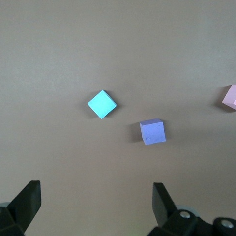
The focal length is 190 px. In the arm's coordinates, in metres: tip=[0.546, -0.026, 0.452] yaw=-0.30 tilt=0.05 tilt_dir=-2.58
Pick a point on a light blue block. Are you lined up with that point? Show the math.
Light blue block: at (102, 104)
Going straight down, the gripper lands at: (110, 121)
Offset right in the image ≈ -0.022 m
Offset up in the image ≈ 0.059 m
Image right, in the arm's axes = (cos(yaw), sin(yaw)) = (cos(-0.30), sin(-0.30)) = (0.955, -0.296)
Image up, in the arm's axes = (-sin(yaw), cos(yaw)) = (0.296, 0.955)
Move = offset right × image right + offset up × image up = -0.022 × (0.955, -0.296) + 0.059 × (0.296, 0.955) = (-0.004, 0.063) m
Goal = tip + move = (0.546, -0.026) + (-0.004, 0.063) = (0.542, 0.037) m
Distance to move = √((-0.004)² + 0.063²) = 0.063 m
Lined up (within 0.02 m)? 0.063 ≥ 0.02, so no
